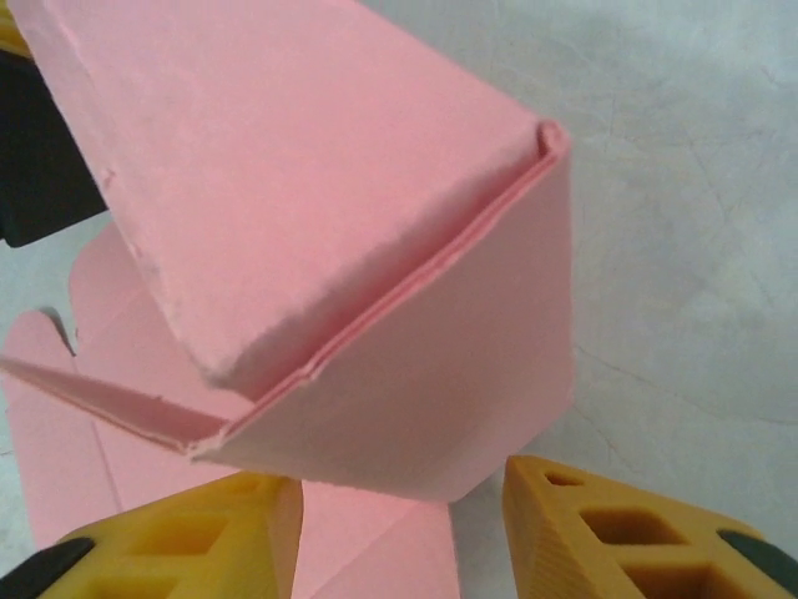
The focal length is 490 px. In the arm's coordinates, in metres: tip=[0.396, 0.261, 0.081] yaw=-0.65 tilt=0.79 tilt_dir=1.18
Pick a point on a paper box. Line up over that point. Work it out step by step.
Paper box: pixel (339, 211)
Where the gripper would land: (454, 472)
Error right in the picture: about 0.008 m (measured in the arm's xy plane; from this camera angle, the point appears left of the landing spot)
Error up in the picture: about 0.030 m
Picture right, in the arm's axes = (cos(yaw), sin(yaw)) = (cos(-0.65), sin(-0.65)) = (0.796, -0.605)
Picture up, in the arm's axes = (-sin(yaw), cos(yaw)) = (0.605, 0.796)
Move = error right * picture right + error up * picture up = 0.008 * (0.796, -0.605) + 0.030 * (0.605, 0.796) = (0.025, 0.019) m
New position = tip + move = (0.396, 0.261) + (0.025, 0.019) = (0.421, 0.280) m
Length of the move = sqrt(0.025^2 + 0.019^2) = 0.031 m
Lined up before the move (within 0.02 m)? 0.031 >= 0.02, so no
